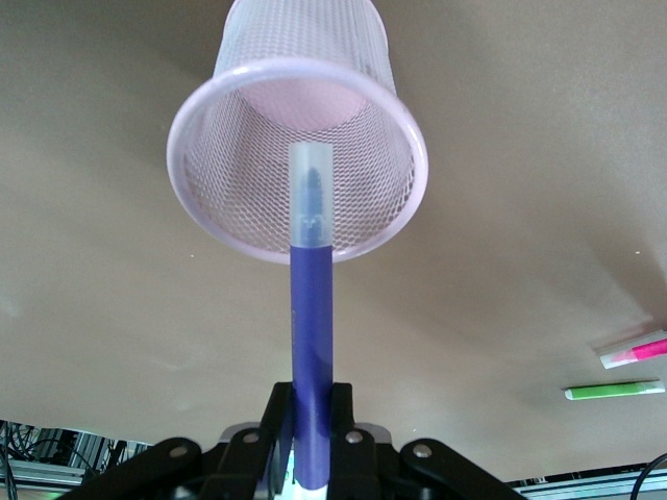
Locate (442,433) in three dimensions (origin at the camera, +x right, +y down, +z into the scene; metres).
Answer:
(0.199, 0.338, 0.756)

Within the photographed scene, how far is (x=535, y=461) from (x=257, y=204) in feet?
3.580

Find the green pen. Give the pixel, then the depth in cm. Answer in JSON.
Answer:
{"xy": [615, 391], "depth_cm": 57.3}

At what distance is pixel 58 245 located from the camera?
315 millimetres

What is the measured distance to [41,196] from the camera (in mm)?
275

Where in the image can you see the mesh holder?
[245, 156]

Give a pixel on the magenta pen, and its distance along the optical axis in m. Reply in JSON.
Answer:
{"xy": [635, 353], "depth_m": 0.465}

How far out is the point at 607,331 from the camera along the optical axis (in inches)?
17.56

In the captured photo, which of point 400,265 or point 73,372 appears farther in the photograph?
point 73,372

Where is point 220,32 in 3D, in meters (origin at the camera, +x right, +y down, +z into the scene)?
(-0.057, -0.108, 0.196)

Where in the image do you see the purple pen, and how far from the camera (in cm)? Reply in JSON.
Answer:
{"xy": [311, 314], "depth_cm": 14.2}

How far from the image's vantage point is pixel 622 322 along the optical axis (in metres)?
0.429

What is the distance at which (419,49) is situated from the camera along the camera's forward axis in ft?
0.667

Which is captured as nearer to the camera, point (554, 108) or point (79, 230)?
point (554, 108)

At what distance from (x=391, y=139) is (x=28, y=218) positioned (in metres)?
0.272

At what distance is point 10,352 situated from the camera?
1.483ft

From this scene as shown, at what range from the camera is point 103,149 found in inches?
9.72

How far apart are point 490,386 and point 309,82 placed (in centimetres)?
51.0

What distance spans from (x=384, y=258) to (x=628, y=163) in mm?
179

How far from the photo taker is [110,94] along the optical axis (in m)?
0.219

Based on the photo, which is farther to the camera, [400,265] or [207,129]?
[400,265]
